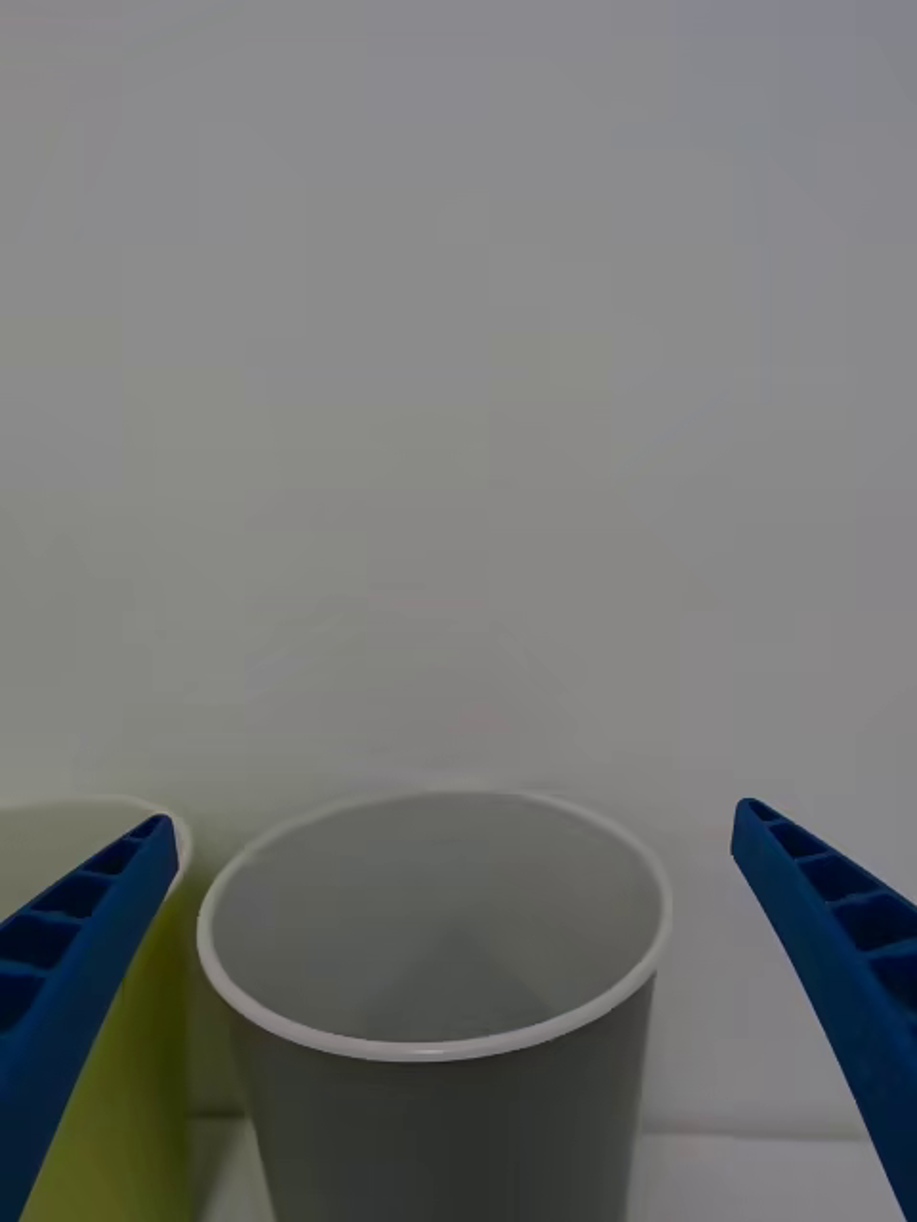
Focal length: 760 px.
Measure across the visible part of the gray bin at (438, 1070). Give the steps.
True span ≈ 16.2 cm
Opposite edges: (230, 1007), (650, 1007)
Apparent span = 650 − 230 = 420 px
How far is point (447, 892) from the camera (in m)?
0.434
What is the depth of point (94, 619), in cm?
43.4
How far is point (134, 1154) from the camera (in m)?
0.345
